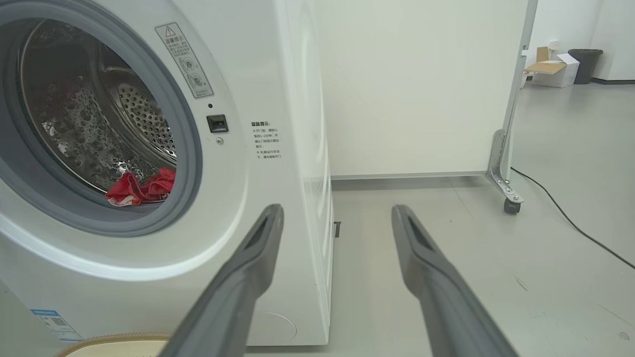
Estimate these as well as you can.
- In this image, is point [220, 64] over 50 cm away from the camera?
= no
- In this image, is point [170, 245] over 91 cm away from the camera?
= no
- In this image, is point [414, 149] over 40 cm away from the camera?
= yes
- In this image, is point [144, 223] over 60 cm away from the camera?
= no
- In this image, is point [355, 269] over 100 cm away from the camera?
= no
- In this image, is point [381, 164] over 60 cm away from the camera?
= yes
